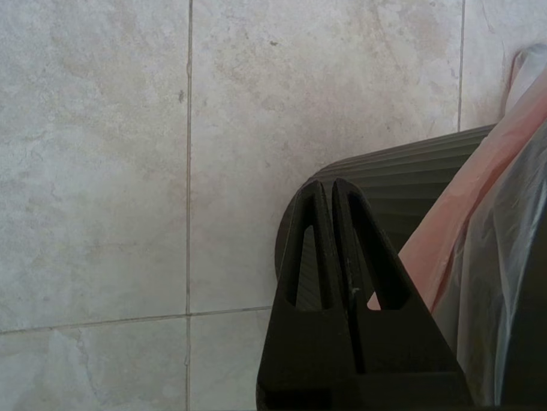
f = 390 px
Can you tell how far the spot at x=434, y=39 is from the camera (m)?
0.430 meters.
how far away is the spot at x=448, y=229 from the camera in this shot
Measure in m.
0.122 meters.
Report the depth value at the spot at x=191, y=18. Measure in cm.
36.2 centimeters.
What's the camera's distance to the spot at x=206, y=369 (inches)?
14.5 inches.
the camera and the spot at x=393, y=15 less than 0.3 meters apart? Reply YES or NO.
NO.
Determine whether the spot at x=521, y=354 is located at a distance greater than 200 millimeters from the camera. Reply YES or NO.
NO.
